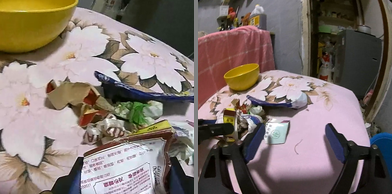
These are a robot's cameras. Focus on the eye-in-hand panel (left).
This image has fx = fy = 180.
the round yellow plastic bowl seen at (24,14) camera distance (cm):
14.4
lens-to-point at (15,63) distance (cm):
18.3
the point at (174,38) range from camera (cm):
107.2
sensor-to-long dark blue foil wrapper seen at (147,95) distance (cm):
16.7
true distance the long dark blue foil wrapper seen at (147,95) to the round yellow plastic bowl seen at (24,14) (cm):
14.4
